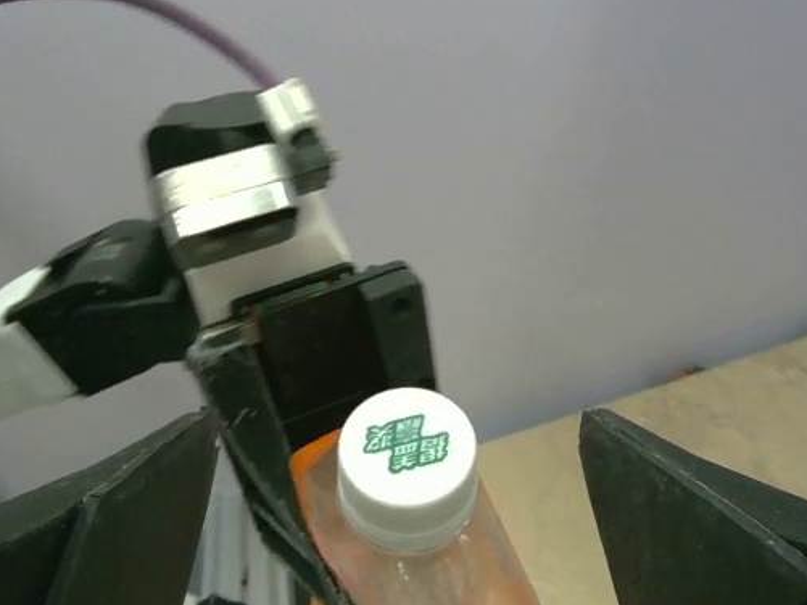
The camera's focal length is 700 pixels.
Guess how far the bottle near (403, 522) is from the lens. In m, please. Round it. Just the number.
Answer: 0.15
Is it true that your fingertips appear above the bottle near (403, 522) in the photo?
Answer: yes
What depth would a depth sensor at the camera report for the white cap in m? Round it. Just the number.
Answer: 0.15
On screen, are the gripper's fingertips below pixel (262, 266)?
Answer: yes
